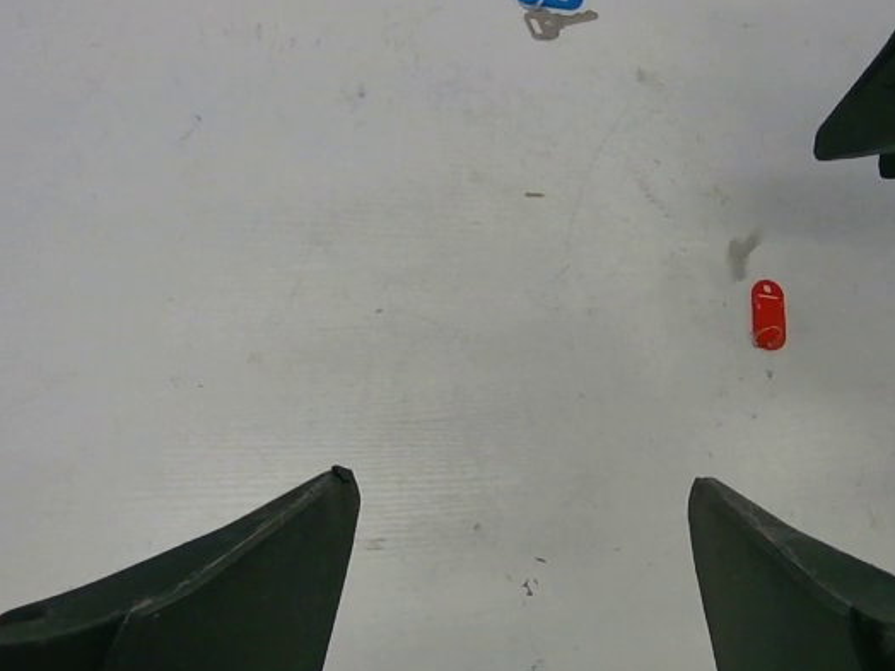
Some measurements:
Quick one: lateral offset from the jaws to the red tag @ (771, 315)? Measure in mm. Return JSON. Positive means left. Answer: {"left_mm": -148}
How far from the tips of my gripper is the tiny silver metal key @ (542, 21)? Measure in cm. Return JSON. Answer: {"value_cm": 41.9}
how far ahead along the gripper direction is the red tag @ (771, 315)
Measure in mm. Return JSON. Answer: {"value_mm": 239}
